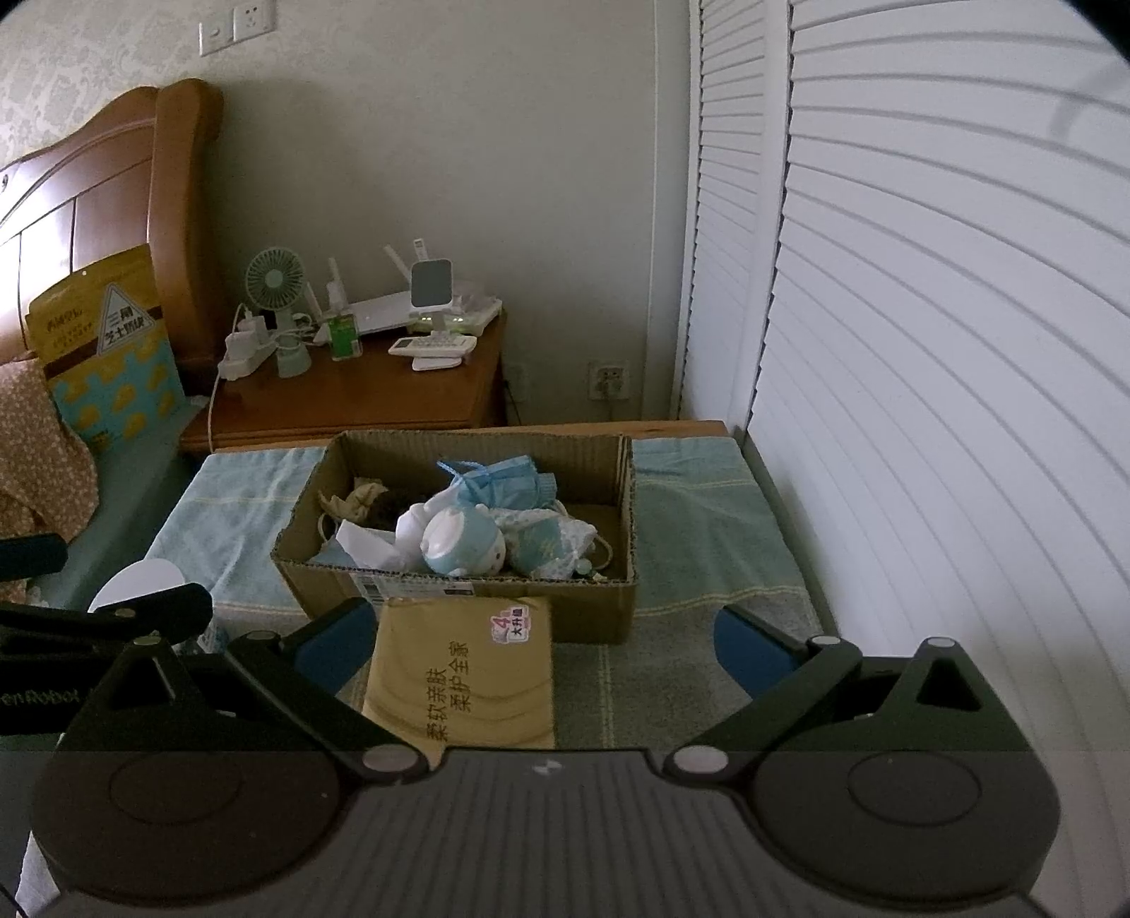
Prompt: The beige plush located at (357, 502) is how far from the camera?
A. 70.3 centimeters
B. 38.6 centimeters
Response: B

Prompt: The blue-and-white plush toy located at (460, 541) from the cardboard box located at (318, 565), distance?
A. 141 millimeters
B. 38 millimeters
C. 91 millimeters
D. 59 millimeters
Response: C

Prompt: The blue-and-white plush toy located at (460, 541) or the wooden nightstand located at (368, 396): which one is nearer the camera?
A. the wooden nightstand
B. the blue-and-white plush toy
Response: B

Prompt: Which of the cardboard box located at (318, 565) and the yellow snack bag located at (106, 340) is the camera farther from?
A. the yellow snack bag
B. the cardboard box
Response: A

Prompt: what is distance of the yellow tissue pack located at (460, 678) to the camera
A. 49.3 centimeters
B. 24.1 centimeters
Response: B

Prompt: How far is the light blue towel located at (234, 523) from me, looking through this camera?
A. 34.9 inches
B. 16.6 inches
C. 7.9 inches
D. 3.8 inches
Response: B

